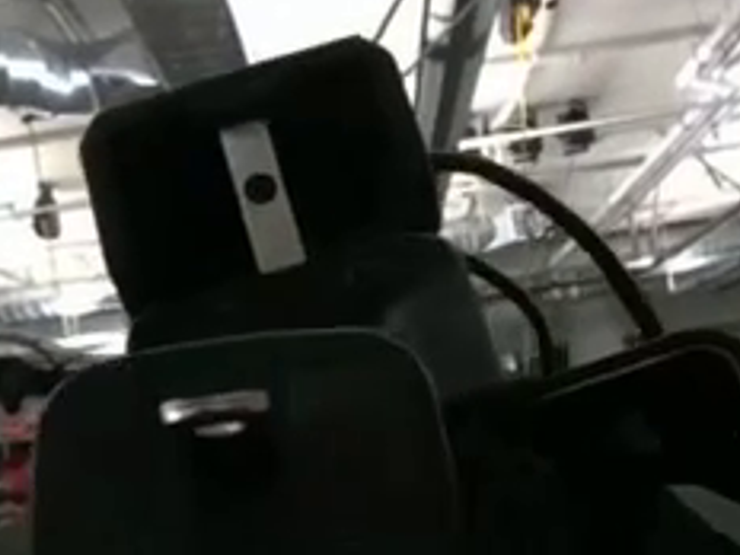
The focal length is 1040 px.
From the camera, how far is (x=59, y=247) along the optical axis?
15.988 feet

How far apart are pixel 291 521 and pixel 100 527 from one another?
0.015 m

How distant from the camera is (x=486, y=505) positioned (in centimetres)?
17.7

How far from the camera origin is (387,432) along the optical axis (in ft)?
0.256

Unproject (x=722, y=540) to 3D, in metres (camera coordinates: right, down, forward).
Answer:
(0.031, 0.023, 0.093)

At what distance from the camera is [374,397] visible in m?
0.079

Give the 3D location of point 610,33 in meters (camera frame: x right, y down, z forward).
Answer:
(1.000, -1.019, 4.518)

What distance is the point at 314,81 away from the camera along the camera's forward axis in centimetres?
19.7

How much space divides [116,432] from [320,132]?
125 millimetres

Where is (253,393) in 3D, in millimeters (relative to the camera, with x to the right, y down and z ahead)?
(-9, 9, 78)

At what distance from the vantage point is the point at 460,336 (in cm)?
17.4

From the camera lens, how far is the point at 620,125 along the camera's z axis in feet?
17.011

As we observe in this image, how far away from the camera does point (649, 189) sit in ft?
17.494

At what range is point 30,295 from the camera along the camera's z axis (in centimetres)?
493.3

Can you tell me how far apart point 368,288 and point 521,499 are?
4.6cm
